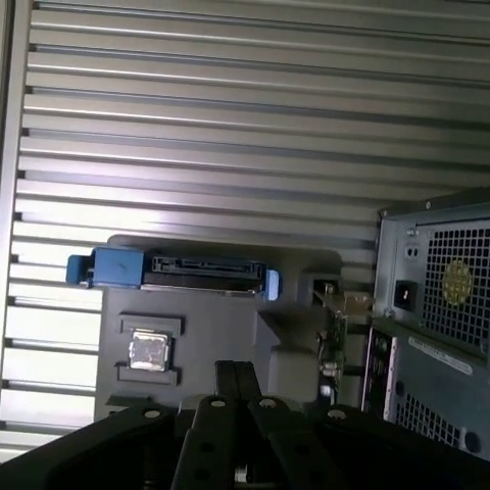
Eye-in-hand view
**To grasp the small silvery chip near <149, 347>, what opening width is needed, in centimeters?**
3.4 centimeters.

